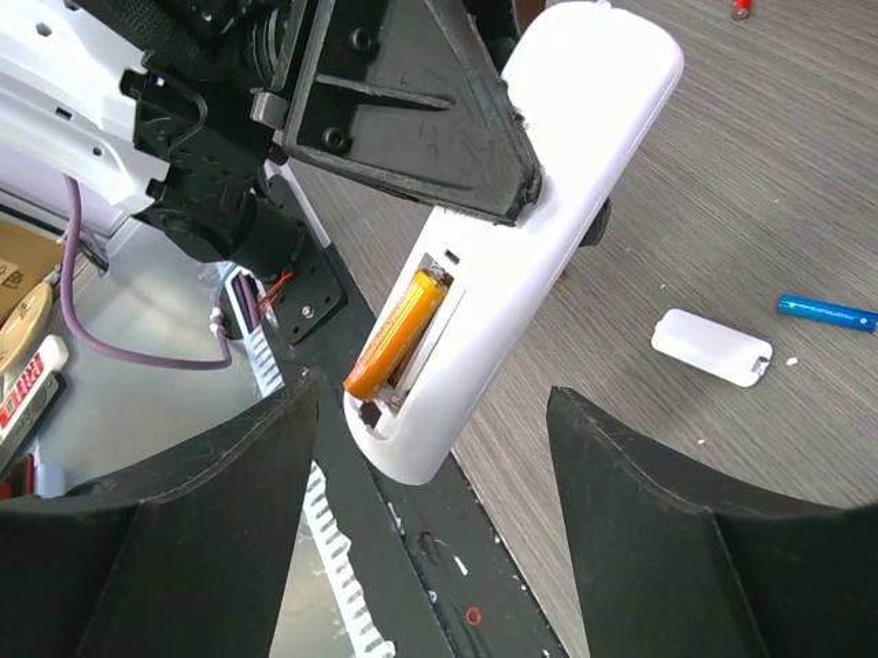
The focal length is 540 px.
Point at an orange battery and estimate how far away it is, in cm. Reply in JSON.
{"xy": [398, 329], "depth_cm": 15.3}
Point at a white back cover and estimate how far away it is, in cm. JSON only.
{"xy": [712, 347], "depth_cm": 29.3}
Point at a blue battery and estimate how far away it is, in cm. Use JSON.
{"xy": [826, 314], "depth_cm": 26.7}
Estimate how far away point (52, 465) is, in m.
0.591
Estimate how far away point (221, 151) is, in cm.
27.6
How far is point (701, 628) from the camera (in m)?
0.067
